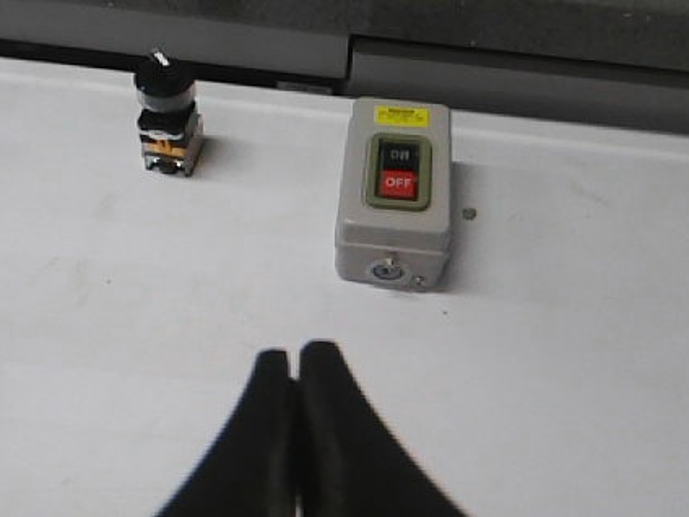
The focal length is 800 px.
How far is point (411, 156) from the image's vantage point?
42.9 cm

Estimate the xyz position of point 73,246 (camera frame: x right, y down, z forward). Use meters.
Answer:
(-0.152, -0.007, 0.443)

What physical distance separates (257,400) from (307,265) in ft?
1.15

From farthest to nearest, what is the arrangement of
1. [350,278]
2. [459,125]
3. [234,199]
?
1. [459,125]
2. [234,199]
3. [350,278]

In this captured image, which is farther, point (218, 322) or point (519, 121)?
point (519, 121)

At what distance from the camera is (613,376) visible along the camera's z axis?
416 mm

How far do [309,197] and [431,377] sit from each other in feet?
0.44

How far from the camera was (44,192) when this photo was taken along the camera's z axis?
466mm

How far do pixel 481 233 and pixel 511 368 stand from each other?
0.09 metres

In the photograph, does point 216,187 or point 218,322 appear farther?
point 216,187

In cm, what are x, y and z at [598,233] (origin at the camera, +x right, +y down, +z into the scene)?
(14.7, -1.5, 47.7)

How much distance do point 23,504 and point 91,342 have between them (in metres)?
0.08

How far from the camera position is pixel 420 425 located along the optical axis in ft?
1.29

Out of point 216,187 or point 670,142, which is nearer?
point 216,187

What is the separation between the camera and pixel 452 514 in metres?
0.07

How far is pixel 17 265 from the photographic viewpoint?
0.43 m

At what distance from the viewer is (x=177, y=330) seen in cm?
41.4

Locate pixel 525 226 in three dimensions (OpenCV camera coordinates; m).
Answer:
(0.105, -0.019, 0.475)

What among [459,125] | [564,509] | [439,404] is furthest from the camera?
[459,125]

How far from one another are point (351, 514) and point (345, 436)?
0.01 m

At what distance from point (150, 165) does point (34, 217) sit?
7.4 cm

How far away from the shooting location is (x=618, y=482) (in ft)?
1.25

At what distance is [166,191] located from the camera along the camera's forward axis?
474 mm
